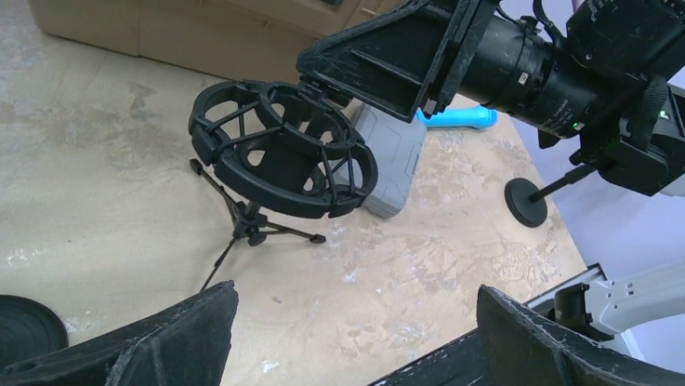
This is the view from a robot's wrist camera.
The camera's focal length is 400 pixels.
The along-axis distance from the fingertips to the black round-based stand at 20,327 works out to 8.9 cm.
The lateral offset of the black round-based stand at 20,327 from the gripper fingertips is 31.4 cm left.
